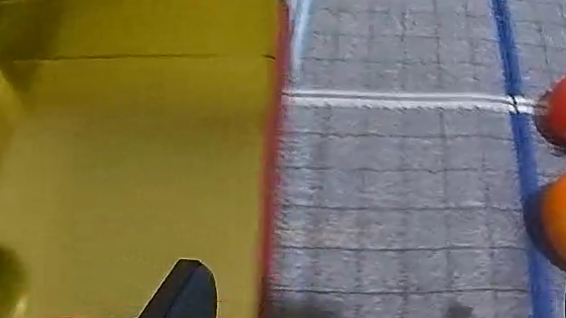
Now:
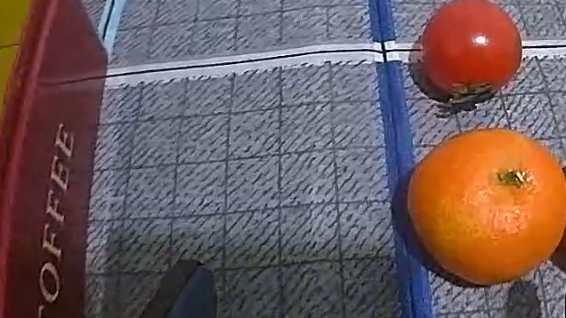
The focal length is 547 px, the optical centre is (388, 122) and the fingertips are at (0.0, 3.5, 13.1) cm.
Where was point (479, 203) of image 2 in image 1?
out of view
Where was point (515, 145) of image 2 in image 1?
out of view
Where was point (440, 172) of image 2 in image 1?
out of view
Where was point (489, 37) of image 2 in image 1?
out of view
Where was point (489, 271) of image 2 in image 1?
out of view
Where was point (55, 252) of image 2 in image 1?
[275, 230]
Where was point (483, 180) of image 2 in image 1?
out of view
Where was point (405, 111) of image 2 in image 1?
[531, 149]
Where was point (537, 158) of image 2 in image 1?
out of view
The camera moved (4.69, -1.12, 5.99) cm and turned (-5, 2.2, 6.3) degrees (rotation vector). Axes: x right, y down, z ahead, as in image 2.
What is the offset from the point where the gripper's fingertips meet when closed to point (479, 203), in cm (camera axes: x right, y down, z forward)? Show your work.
Same point in image 1: out of view, so can't triangulate
Depth by eye ≈ 12.2 cm
Right of the camera = (x − centre x) × depth / focal length = (479 − 388) × 12.2 / 547 = 2.0 cm
Down from the camera = (y − centre y) × depth / focal length = (203 − 122) × 12.2 / 547 = 1.8 cm
From the fingertips = (right, down, depth) − fingertips = (2.0, 1.8, 12.2) − (0.0, 3.5, 13.1) = (2.0, -1.7, -0.9) cm
Is that point where the fingertips would close? no
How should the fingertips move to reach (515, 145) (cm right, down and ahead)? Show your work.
Same point in image 1: out of view, so can't triangulate
Depth by eye ≈ 13.0 cm
Right of the camera = (x − centre x) × depth / focal length = (515 − 388) × 13.0 / 547 = 3.0 cm
Down from the camera = (y − centre y) × depth / focal length = (145 − 122) × 13.0 / 547 = 0.5 cm
From the fingertips = (right, down, depth) − fingertips = (3.0, 0.5, 13.0) − (0.0, 3.5, 13.1) = (3.0, -3.0, -0.1) cm
Is that point where the fingertips would close? no
